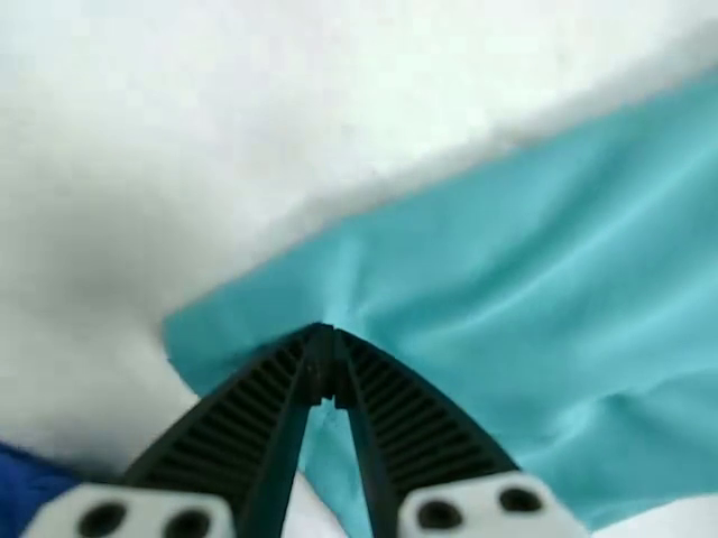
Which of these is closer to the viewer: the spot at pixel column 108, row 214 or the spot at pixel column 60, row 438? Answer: The spot at pixel column 108, row 214.
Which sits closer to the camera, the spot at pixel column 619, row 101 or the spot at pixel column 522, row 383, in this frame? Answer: The spot at pixel column 619, row 101.
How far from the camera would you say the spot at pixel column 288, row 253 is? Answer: Roughly 127 mm.
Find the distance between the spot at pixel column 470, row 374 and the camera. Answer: Roughly 139 mm.
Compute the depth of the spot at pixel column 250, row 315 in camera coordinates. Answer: Roughly 132 mm.
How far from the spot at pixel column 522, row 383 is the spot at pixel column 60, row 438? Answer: Roughly 139 mm.
